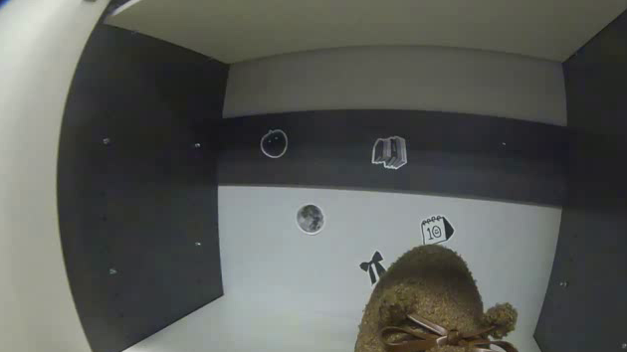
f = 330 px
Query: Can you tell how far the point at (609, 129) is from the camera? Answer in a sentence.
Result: The camera sees the point at (609, 129) at a depth of 19.5cm.
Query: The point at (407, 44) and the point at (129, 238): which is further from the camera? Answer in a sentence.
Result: Of the point at (407, 44) and the point at (129, 238), the more remote from the camera is the point at (407, 44).
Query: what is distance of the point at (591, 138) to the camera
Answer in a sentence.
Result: Measured from the camera, the point at (591, 138) is 23.5cm away.
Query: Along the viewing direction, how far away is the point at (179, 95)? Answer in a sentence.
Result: The depth of the point at (179, 95) is 39.6cm.
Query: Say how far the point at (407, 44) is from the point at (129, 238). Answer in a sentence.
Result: The distance of the point at (407, 44) from the point at (129, 238) is about 43.4cm.
